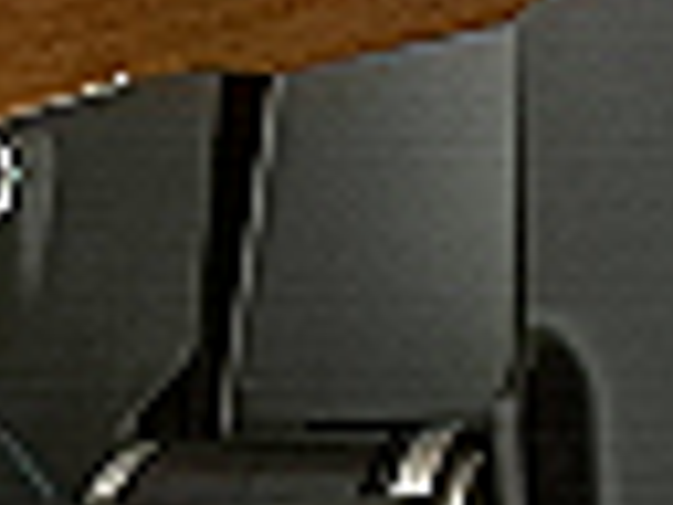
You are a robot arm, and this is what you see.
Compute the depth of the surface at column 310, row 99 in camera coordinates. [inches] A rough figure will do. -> Looks like 24 in.
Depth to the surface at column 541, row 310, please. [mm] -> Its depth is about 444 mm.
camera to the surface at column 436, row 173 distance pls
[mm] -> Looks like 542 mm.
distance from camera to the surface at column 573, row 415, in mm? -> It's 420 mm away.
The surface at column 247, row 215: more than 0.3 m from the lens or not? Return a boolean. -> true
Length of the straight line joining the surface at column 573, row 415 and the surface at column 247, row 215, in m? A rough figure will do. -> Somewhere around 0.25 m.
